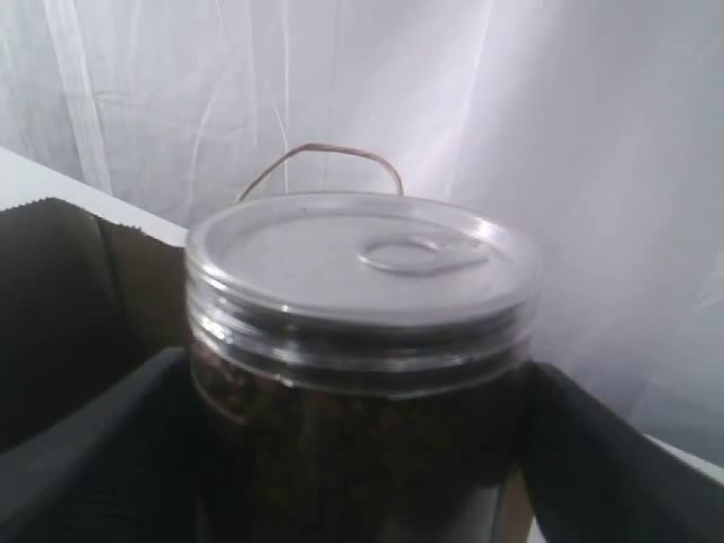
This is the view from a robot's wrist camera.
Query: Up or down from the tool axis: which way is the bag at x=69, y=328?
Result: Shift down.
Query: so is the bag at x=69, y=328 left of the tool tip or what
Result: yep
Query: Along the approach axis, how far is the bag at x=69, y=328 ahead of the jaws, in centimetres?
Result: Still 12.3 cm.
